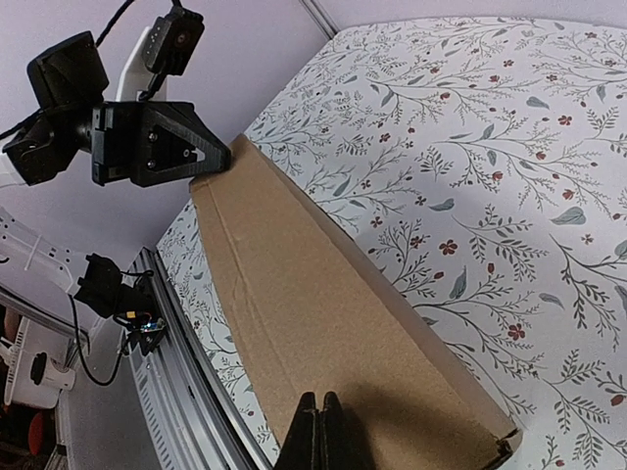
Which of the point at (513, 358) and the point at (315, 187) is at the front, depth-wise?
the point at (513, 358)

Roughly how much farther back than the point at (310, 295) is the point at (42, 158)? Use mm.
approx. 122 millimetres

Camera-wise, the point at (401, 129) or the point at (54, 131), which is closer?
the point at (54, 131)

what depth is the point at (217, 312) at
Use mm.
approx. 446 millimetres

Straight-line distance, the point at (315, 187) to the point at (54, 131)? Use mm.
approx. 337 millimetres

